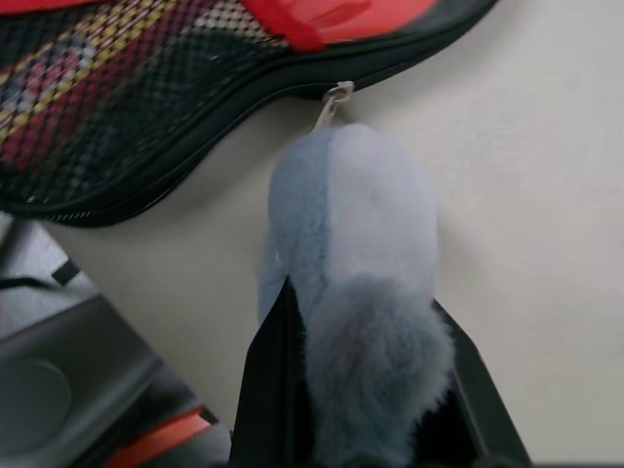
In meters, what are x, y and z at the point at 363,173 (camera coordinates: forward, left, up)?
(0.078, -0.011, 0.012)

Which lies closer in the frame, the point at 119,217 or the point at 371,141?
the point at 371,141

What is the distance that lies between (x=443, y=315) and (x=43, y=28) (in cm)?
18.3

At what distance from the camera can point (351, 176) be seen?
0.251 ft

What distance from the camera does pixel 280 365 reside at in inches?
2.39

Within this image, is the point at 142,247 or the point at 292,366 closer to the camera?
the point at 292,366

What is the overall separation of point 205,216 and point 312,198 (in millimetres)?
98

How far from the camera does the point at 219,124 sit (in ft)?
0.501

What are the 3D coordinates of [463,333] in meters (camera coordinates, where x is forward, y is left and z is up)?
(0.068, -0.028, -0.018)

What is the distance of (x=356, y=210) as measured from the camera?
7.2 centimetres

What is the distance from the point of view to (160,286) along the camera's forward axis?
16.4 cm

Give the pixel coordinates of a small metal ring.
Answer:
[332, 102]

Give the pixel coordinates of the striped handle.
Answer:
(58, 69)

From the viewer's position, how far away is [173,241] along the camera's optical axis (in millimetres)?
162

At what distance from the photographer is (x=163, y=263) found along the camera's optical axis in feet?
0.534

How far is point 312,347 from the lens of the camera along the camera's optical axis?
0.204 ft

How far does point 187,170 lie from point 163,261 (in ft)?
0.132

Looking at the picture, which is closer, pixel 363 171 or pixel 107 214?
pixel 363 171
